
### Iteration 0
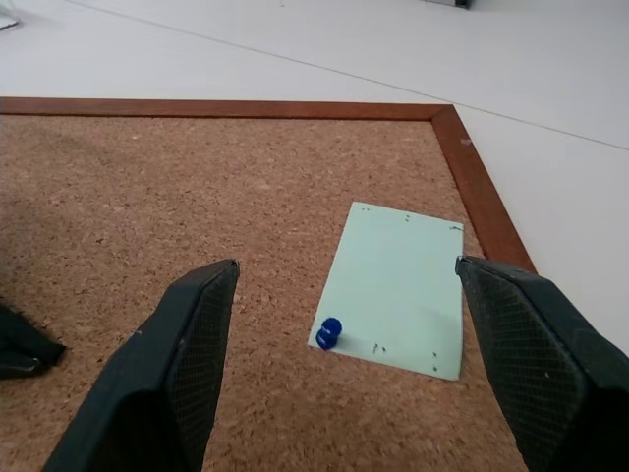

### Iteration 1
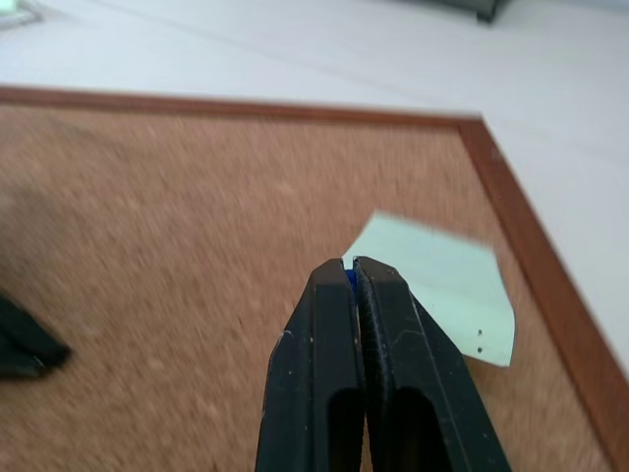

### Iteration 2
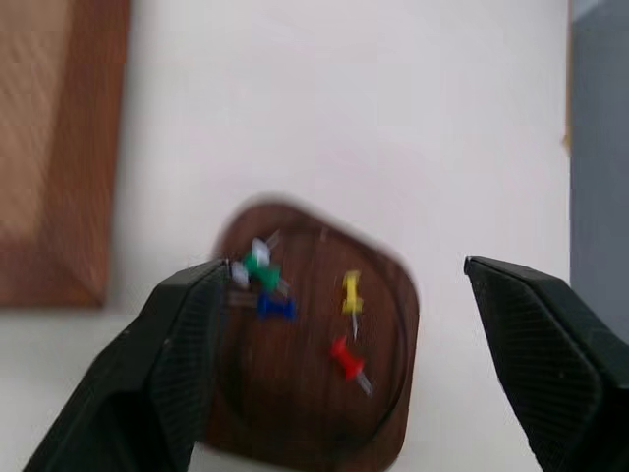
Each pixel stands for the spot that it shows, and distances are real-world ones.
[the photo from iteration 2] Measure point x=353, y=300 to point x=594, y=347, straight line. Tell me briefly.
It comes to 108mm.

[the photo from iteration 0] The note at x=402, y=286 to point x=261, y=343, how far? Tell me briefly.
Estimated: 58mm.

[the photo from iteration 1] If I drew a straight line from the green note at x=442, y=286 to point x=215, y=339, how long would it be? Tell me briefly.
Approximately 79mm.

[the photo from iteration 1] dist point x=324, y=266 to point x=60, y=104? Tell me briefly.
216mm or so.

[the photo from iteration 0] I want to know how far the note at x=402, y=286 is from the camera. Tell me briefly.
Around 150mm.

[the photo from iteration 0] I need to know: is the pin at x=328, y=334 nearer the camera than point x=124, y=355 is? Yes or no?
no

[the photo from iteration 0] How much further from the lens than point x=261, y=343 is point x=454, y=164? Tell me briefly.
Depth difference is 71mm.

